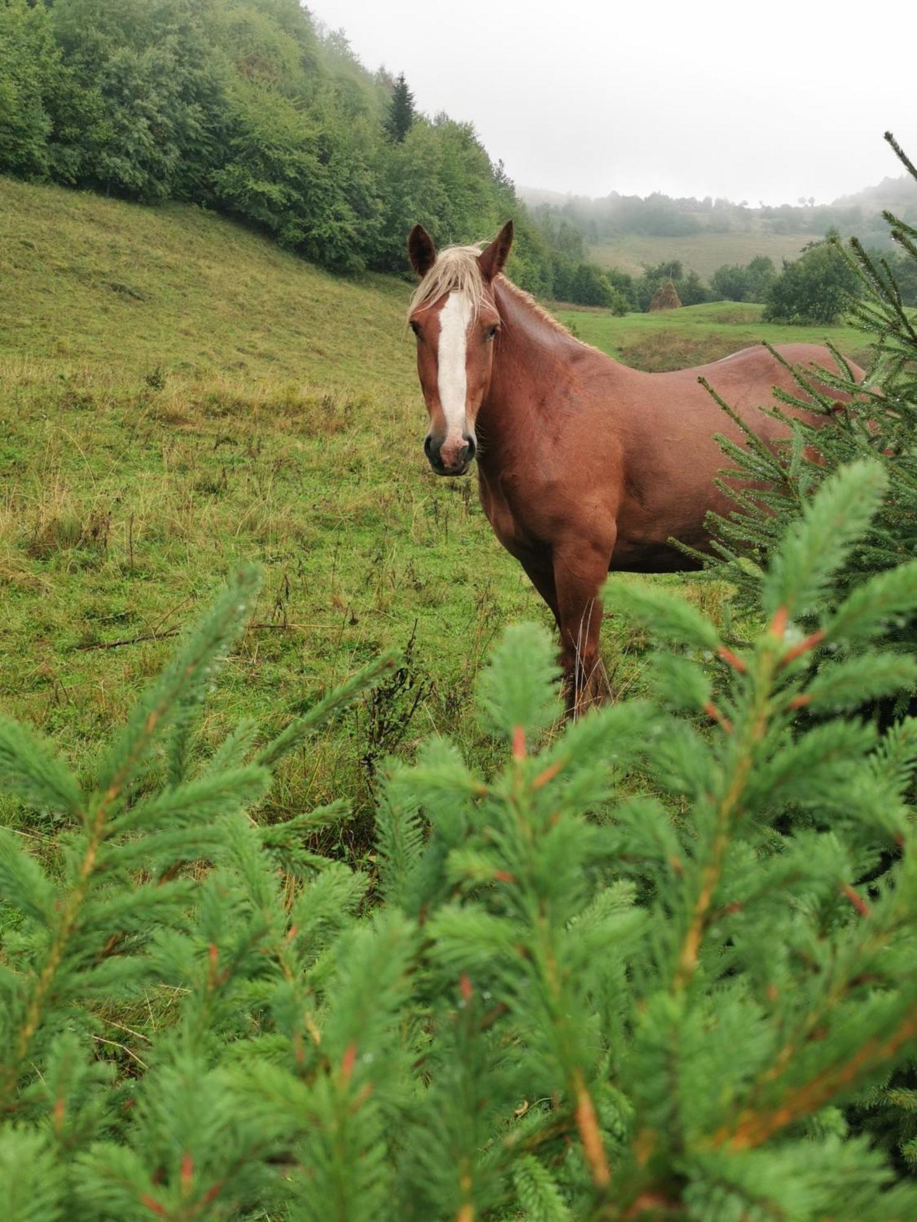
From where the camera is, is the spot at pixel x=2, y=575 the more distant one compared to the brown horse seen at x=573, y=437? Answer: yes
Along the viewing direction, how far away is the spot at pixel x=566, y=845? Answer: 59.3cm
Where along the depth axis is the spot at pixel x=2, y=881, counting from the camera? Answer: 69.1cm
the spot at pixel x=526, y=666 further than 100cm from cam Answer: no
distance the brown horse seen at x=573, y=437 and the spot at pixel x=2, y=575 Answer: 190.2cm
